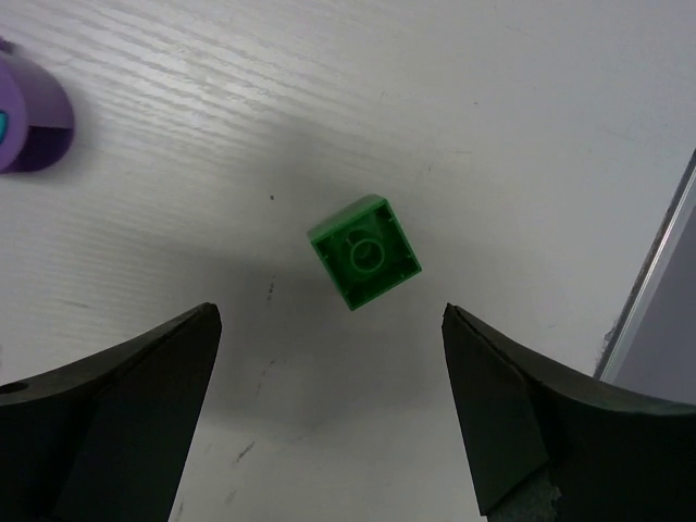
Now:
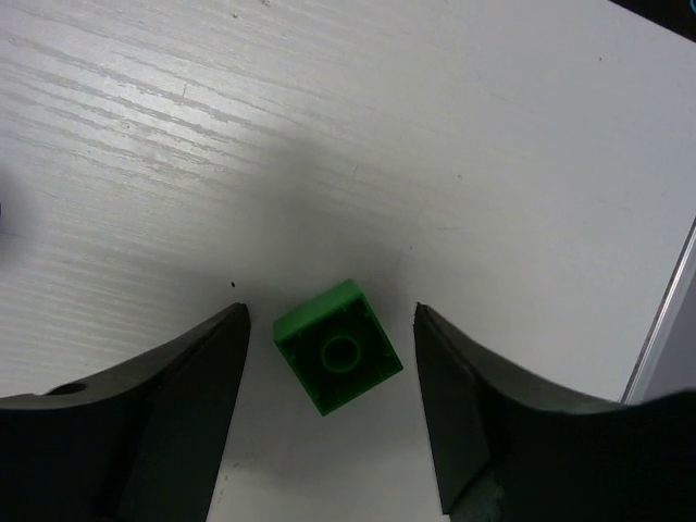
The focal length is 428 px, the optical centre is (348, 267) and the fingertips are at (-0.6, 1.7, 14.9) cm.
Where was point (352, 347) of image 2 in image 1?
[378, 250]
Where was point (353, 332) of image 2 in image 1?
[378, 236]
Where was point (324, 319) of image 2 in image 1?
[354, 222]
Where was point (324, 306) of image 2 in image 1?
[353, 211]
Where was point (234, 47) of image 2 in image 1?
out of view
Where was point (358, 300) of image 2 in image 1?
[383, 206]
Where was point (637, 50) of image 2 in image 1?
out of view
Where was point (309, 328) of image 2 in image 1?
[340, 231]
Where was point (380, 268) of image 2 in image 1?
[398, 190]
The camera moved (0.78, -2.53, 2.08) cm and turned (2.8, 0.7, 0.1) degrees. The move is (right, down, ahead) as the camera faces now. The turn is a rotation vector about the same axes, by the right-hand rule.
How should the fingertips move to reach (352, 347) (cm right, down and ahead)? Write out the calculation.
Match in image 1: (378, 250)
Lens distortion: small
Without the rotation = (378, 250) rotated by (-2.8, -0.7, -0.1) degrees = (373, 271)
Shift in y = 271 - 347 = -76 px
Pixels from centre = 271 - 267 = 4 px
Depth = (focal length * move down - pixels from centre * move ahead) / shift = (428 * (-2.53) - 4 * 2.08) / (-76) = (-1082.84 - 8.32) / (-76) = -1091.16 / (-76) = 14.4 cm
Right of the camera = (x - centre x) * depth / focal length = (352 - 348) * 14.4 / 428 = 0.1 cm
Down from the camera = (y - centre y) * depth / focal length = (347 - 267) * 14.4 / 428 = 2.7 cm
From the fingertips = (right, down, depth) - fingertips = (0.1, 2.7, 14.4) - (-0.6, 1.7, 14.9) = (0.7, 1.0, -0.5) cm
Would the fingertips close on that exact spot? yes
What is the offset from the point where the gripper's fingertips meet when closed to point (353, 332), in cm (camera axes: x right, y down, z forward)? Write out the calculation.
Match in image 1: (378, 236)
Lens distortion: small
Without the rotation = (378, 236) rotated by (-2.8, -0.7, -0.1) degrees = (373, 257)
Shift in y = 257 - 332 = -75 px
Pixels from centre = 257 - 267 = -10 px
Depth = (focal length * move down - pixels from centre * move ahead) / shift = (428 * (-2.53) - (-10) * 2.08) / (-75) = (-1082.84 - (-20.8)) / (-75) = -1062.04 / (-75) = 14.2 cm
Right of the camera = (x - centre x) * depth / focal length = (353 - 348) * 14.2 / 428 = 0.2 cm
Down from the camera = (y - centre y) * depth / focal length = (332 - 267) * 14.2 / 428 = 2.2 cm
From the fingertips = (right, down, depth) - fingertips = (0.2, 2.2, 14.2) - (-0.6, 1.7, 14.9) = (0.8, 0.5, -0.7) cm
Would the fingertips close on that exact spot? yes
